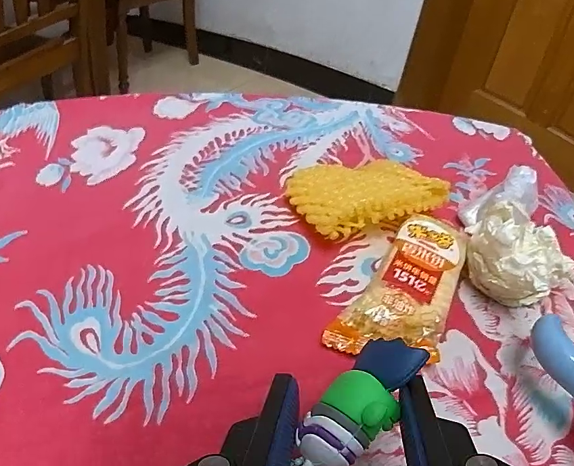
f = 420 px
Could you estimate how far the surface at <451, 101> is from the camera, in cm? Round it.
=> 150cm
How far does the surface at <501, 451> lie from the point of view of this shot, in cm? Round it.
=> 15cm
how far away is the surface at <218, 239> from the camera in this shot
(in cm) Round it.
=> 23cm
For this image, determine the depth of the surface at <186, 299>. (in cm) Round it.
=> 20cm
If I'm looking through this camera, how far away is the surface at <271, 46>, in cm? Round it.
=> 163cm
I'd like the distance from the camera to the surface at <233, 39>. (in cm) Round it.
=> 171cm
